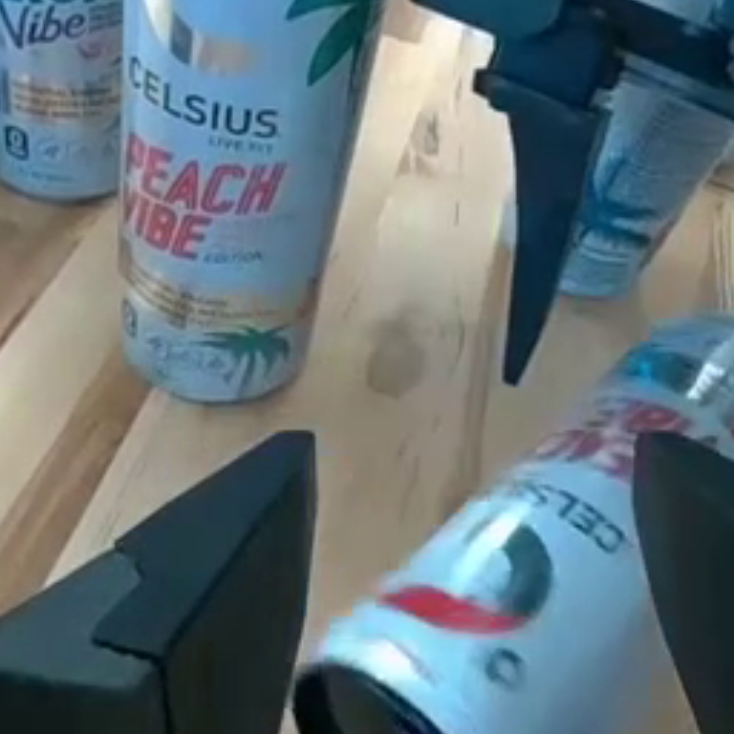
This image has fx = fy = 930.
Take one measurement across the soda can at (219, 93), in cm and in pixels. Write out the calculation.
True size ~ 5.3 cm
Opposite edges: (126, 91), (364, 97)
Apparent size = sqrt((364 - 126)**2 + (97 - 91)**2) = 238 px
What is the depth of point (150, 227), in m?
0.23
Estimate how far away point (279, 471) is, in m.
0.09
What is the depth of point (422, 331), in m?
0.31
